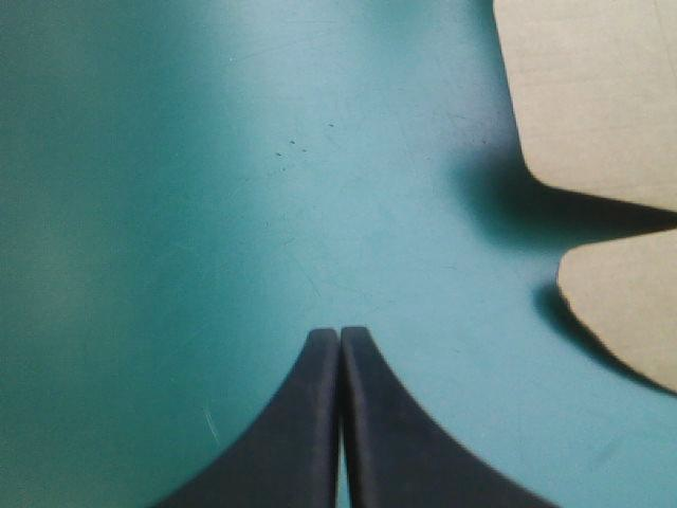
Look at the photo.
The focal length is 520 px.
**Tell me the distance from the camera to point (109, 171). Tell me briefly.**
By my estimate, point (109, 171) is 32.4cm from the camera.

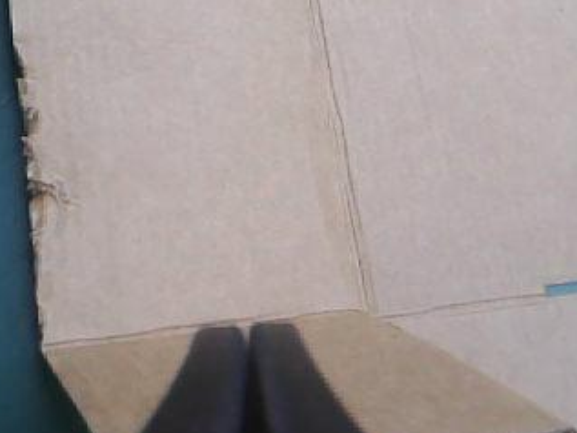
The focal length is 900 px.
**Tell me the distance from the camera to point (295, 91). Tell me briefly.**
By my estimate, point (295, 91) is 28.5cm from the camera.

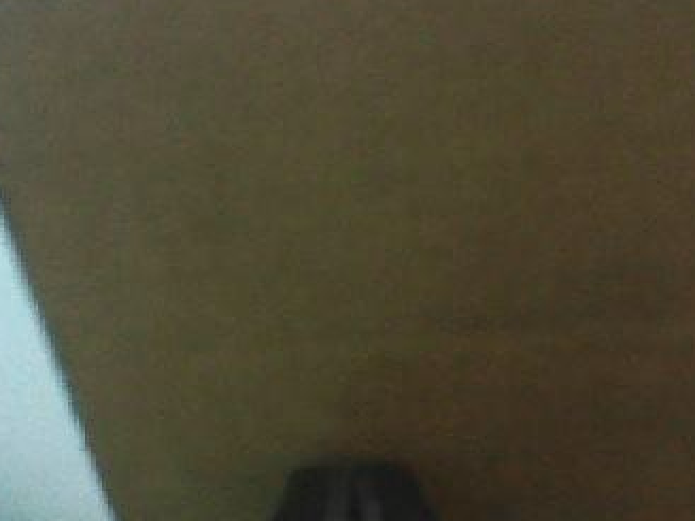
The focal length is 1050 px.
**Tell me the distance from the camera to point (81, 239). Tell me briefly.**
By my estimate, point (81, 239) is 12.5cm from the camera.

